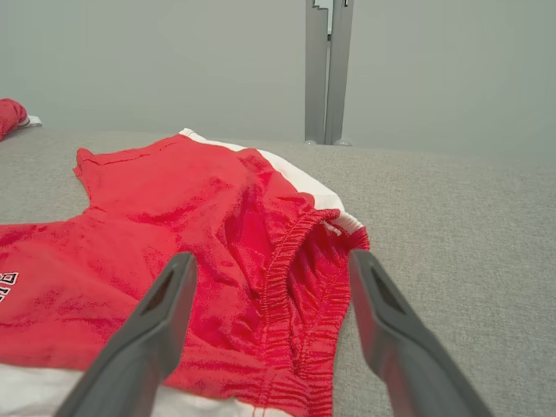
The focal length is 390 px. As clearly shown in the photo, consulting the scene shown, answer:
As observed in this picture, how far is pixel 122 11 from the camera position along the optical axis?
0.68 m

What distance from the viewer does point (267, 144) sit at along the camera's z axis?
44.2 centimetres

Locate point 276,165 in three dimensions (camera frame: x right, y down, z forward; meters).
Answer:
(-0.001, -0.038, 0.342)

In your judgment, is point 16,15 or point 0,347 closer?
point 0,347

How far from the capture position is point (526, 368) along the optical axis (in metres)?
0.19

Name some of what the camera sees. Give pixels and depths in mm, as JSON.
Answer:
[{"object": "shorts", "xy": [133, 265], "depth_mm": 232}]

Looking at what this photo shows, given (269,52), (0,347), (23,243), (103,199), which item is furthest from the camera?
(269,52)

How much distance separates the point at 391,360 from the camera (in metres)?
0.08

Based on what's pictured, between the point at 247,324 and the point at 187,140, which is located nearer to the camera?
the point at 247,324

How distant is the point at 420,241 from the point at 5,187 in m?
0.36

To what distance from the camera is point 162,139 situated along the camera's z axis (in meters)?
0.45

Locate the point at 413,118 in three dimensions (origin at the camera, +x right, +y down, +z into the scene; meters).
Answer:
(0.233, -0.154, 0.683)

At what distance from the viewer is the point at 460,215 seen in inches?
11.79

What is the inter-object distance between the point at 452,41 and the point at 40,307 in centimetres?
64.5

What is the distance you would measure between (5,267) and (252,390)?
21.4 centimetres

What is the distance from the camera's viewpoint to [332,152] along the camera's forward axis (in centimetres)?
41.2

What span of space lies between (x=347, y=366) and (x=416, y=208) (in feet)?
0.52

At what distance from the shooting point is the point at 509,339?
0.20 meters
